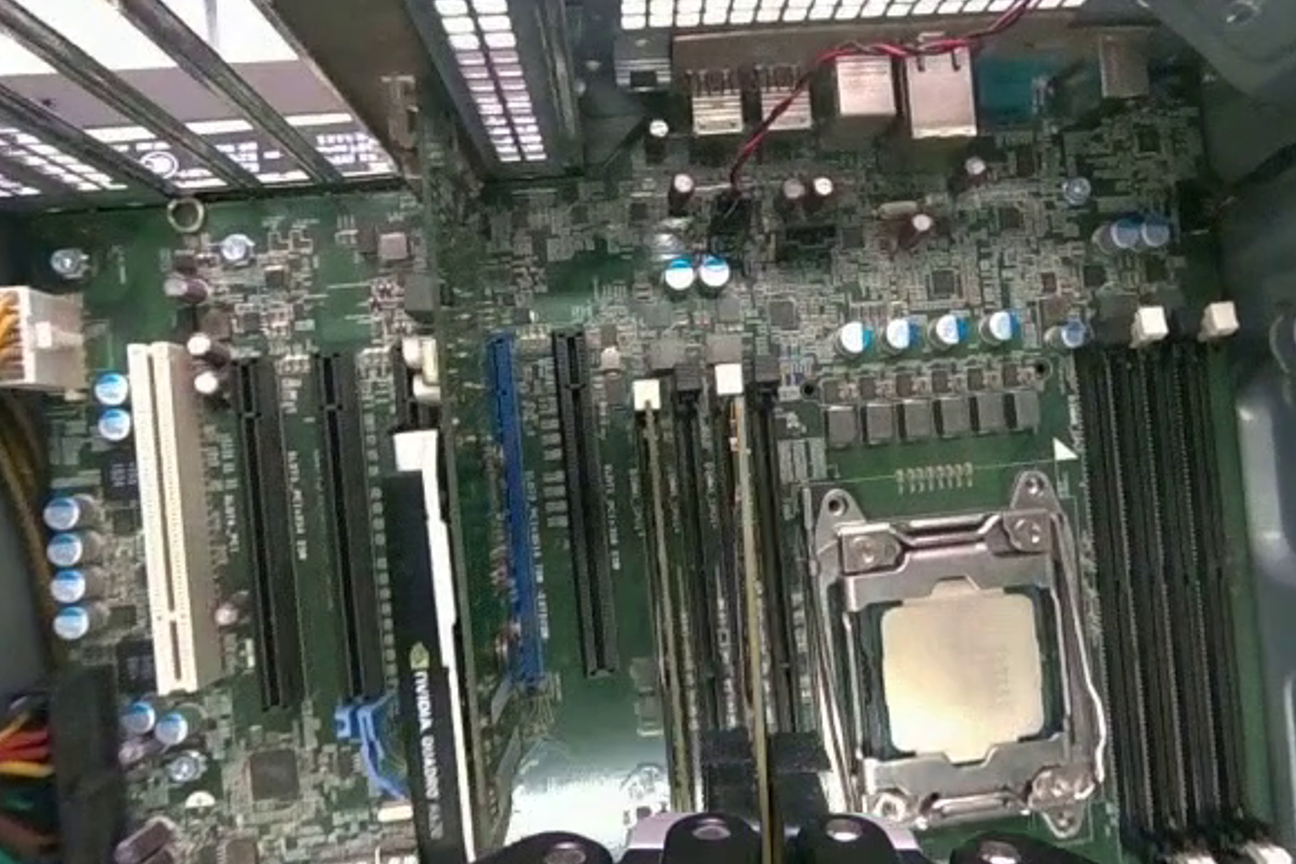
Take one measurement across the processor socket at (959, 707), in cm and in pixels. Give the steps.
Actual size ≈ 8.1 cm
Edges: (944, 517), (969, 815)
Size in the image = sqrt((969 - 944)^2 + (815 - 517)^2) = 299 px
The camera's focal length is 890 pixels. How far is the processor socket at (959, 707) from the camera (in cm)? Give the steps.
Depth = focal length * actual size / size in the image = 890 * 8.1 / 299 = 24.1 cm
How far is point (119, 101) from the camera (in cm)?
16.9
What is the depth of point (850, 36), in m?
0.21
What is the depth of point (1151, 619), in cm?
24.5
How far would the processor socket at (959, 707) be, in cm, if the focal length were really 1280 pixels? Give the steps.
Depth = focal length * actual size / size in the image = 1280 * 8.1 / 299 = 34.7 cm
